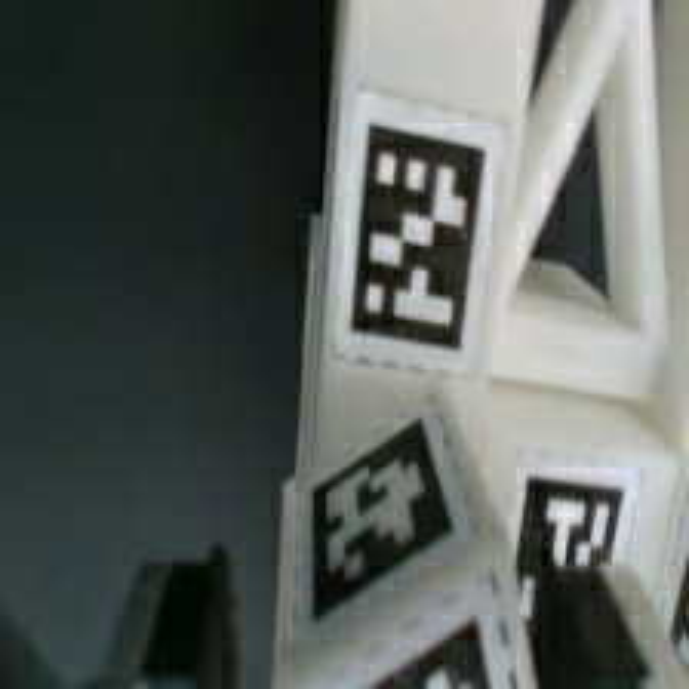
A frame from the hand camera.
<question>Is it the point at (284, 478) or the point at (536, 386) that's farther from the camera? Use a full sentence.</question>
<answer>Of the two, the point at (284, 478) and the point at (536, 386), the farther is the point at (284, 478).</answer>
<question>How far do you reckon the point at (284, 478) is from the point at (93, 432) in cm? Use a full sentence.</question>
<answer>The distance from the point at (284, 478) to the point at (93, 432) is 7.3 cm.</answer>
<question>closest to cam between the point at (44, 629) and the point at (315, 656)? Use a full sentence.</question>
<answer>Of the point at (44, 629) and the point at (315, 656), the lower depth value goes to the point at (315, 656).</answer>
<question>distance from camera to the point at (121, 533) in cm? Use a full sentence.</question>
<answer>Measured from the camera, the point at (121, 533) is 19.5 cm away.</answer>
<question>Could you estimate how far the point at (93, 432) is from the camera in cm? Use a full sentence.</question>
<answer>Looking through the camera, the point at (93, 432) is about 18.7 cm away.</answer>
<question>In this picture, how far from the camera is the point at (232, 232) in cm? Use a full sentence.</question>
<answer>The range from the camera to the point at (232, 232) is 17.8 cm.</answer>
